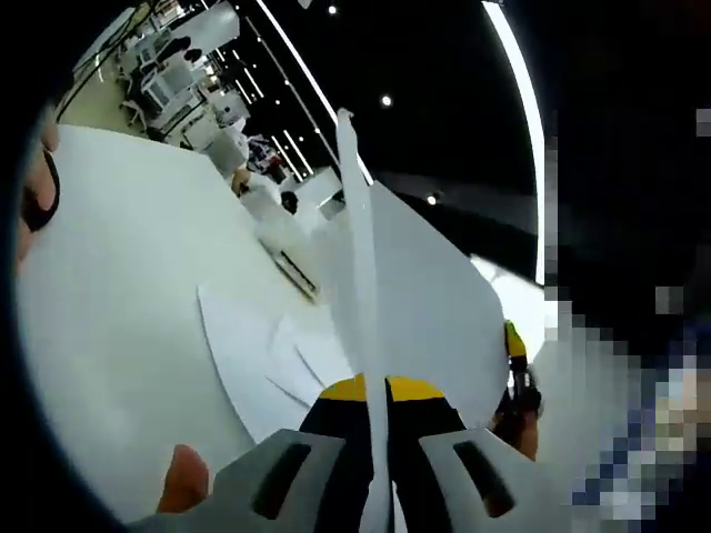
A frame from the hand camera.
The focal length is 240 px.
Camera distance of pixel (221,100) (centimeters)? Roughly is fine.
396 centimeters.
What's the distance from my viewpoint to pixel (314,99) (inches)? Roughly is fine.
151 inches.
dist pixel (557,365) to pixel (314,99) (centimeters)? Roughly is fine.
601 centimeters.
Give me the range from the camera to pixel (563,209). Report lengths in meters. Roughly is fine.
1.84 meters.
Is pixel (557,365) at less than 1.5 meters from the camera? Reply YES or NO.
NO.
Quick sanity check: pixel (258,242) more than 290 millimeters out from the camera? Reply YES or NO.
YES.
